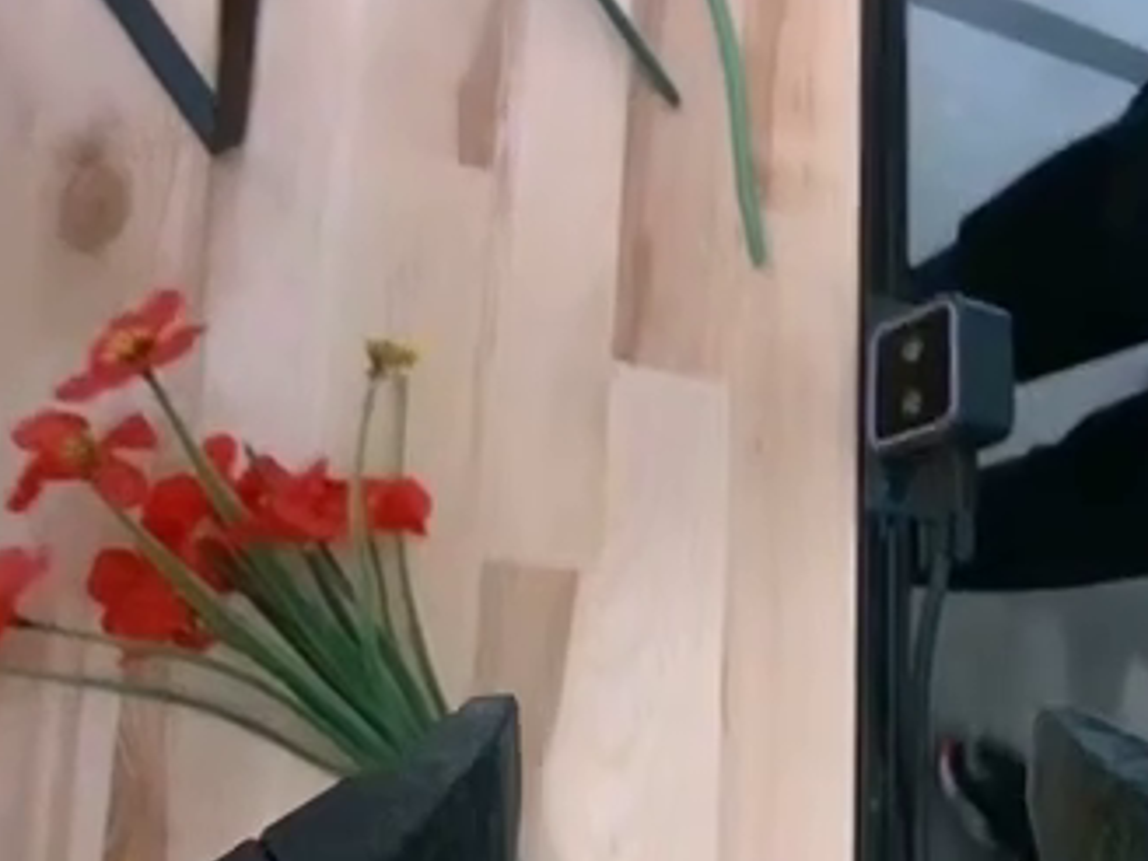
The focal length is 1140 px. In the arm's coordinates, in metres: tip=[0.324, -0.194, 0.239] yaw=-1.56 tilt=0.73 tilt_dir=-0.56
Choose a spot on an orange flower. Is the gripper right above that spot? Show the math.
Orange flower: pixel (148, 334)
Going straight down, the gripper lands at: (368, 822)
Offset right in the image ≈ -0.068 m
Offset up in the image ≈ 0.109 m
Image right, in the arm's axes = (cos(yaw), sin(yaw)) = (cos(-1.56), sin(-1.56)) = (0.011, -1.000)
Image up, in the arm's axes = (-sin(yaw), cos(yaw)) = (1.000, 0.011)
Move = offset right × image right + offset up × image up = -0.068 × (0.011, -1.000) + 0.109 × (1.000, 0.011) = (0.108, 0.069) m
Goal = tip + move = (0.324, -0.194) + (0.108, 0.069) = (0.432, -0.125) m
Distance to move = √(0.108² + 0.069²) = 0.128 m
Lined up (within 0.02 m)? 0.128 ≥ 0.02, so no
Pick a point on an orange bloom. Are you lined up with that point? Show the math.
Orange bloom: pixel (397, 502)
Going straight down, the gripper lands at: (368, 822)
Offset right in the image ≈ -0.002 m
Offset up in the image ≈ 0.087 m
Image right, in the arm's axes = (cos(yaw), sin(yaw)) = (cos(-1.56), sin(-1.56)) = (0.011, -1.000)
Image up, in the arm's axes = (-sin(yaw), cos(yaw)) = (1.000, 0.011)
Move = offset right × image right + offset up × image up = -0.002 × (0.011, -1.000) + 0.087 × (1.000, 0.011) = (0.087, 0.003) m
Goal = tip + move = (0.324, -0.194) + (0.087, 0.003) = (0.411, -0.191) m
Distance to move = √(0.087² + 0.003²) = 0.087 m
Lined up (within 0.02 m)? 0.087 ≥ 0.02, so no
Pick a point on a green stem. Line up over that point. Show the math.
Green stem: pixel (747, 201)
Going straight down, the gripper lands at: (368, 822)
Offset right in the image ≈ 0.115 m
Offset up in the image ≈ 0.216 m
Image right, in the arm's axes = (cos(yaw), sin(yaw)) = (cos(-1.56), sin(-1.56)) = (0.011, -1.000)
Image up, in the arm's axes = (-sin(yaw), cos(yaw)) = (1.000, 0.011)
Move = offset right × image right + offset up × image up = 0.115 × (0.011, -1.000) + 0.216 × (1.000, 0.011) = (0.217, -0.113) m
Goal = tip + move = (0.324, -0.194) + (0.217, -0.113) = (0.541, -0.307) m
Distance to move = √(0.217² + (-0.113)²) = 0.245 m
Already lined up (within 0.02 m)? 0.245 ≥ 0.02, so no
